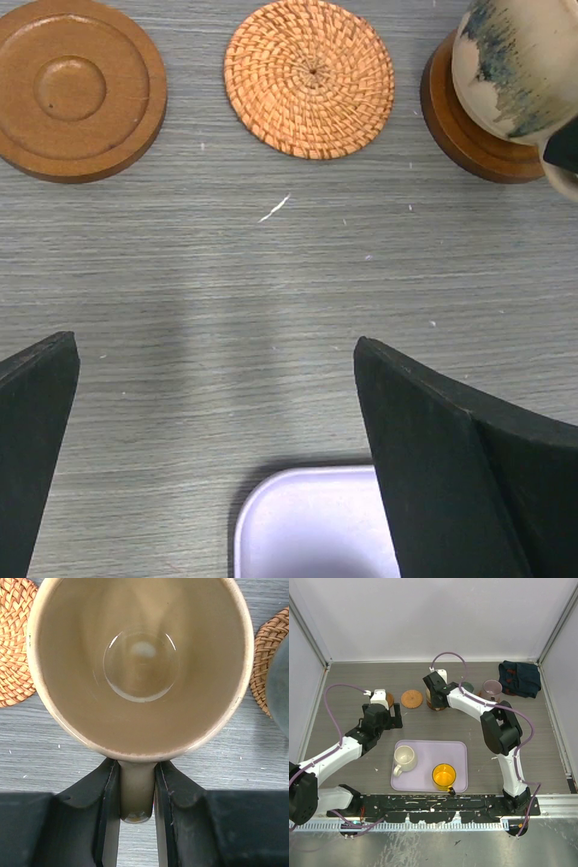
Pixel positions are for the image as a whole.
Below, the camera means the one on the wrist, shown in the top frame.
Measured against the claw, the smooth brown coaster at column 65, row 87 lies left.
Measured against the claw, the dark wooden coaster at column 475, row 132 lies right.
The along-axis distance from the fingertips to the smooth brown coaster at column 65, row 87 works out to 176 mm.
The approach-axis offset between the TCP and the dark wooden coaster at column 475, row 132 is 173 mm.
